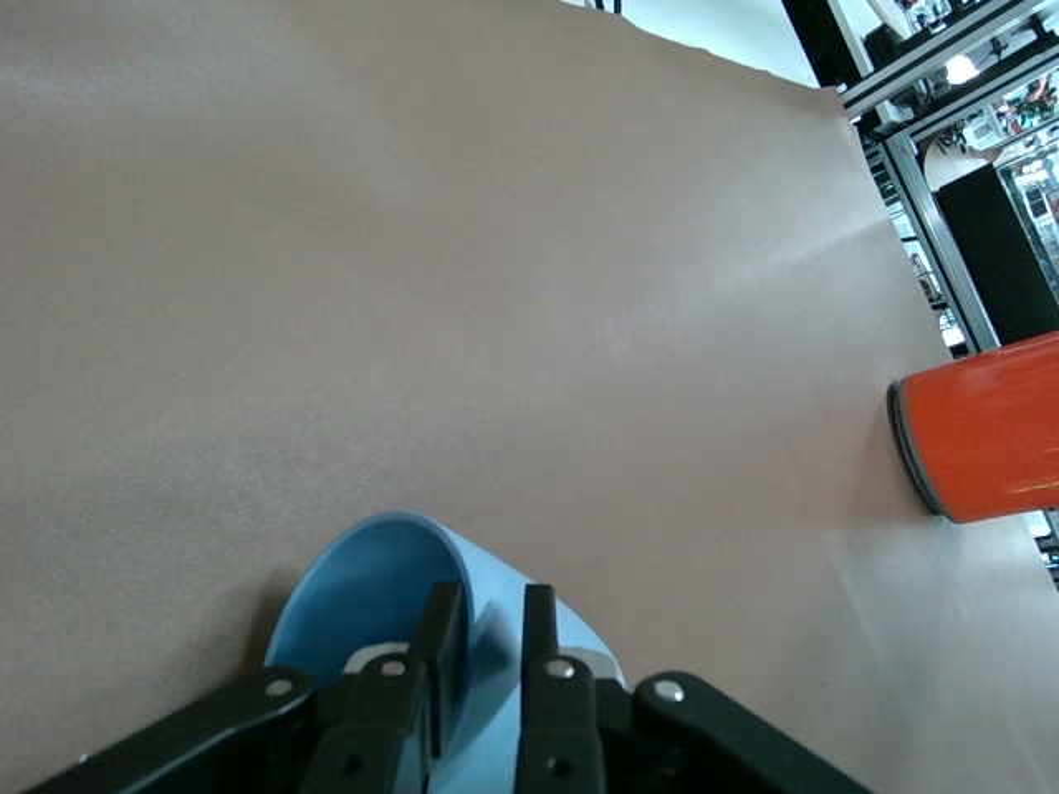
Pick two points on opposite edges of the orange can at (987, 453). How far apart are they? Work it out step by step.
Physical size ~ 16.7 cm
Endpoints: (971, 357), (998, 515)
Size in the image = sqrt((998 - 971)**2 + (515 - 357)**2) = 160 px
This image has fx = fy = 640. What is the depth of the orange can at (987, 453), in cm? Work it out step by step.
Depth = focal length * physical size / size in the image = 640 * 16.7 / 160 = 66.8 cm
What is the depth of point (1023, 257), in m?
1.411
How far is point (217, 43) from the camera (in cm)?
25.3
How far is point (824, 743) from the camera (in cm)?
39.7
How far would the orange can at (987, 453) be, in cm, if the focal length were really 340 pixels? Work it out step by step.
Depth = focal length * physical size / size in the image = 340 * 16.7 / 160 = 35.5 cm
